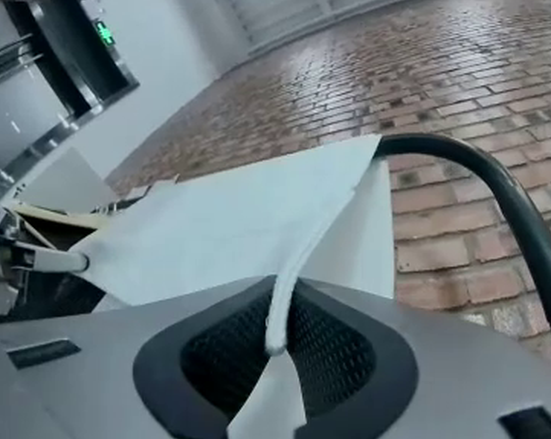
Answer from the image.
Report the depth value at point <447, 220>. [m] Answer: 0.4 m
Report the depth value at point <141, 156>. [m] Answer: 1.8 m
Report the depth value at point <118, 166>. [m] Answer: 2.1 m
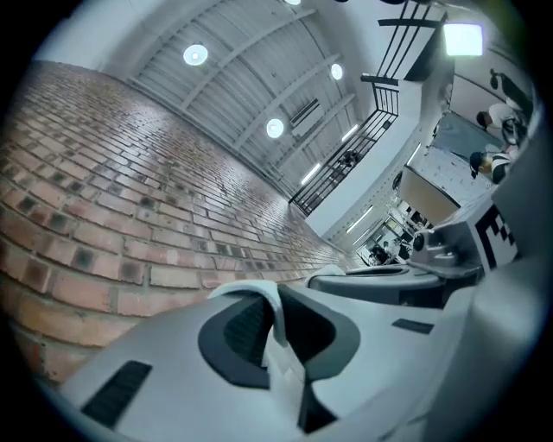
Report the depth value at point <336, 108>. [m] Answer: 4.2 m
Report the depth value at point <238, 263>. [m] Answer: 0.4 m
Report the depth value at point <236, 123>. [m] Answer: 3.4 m
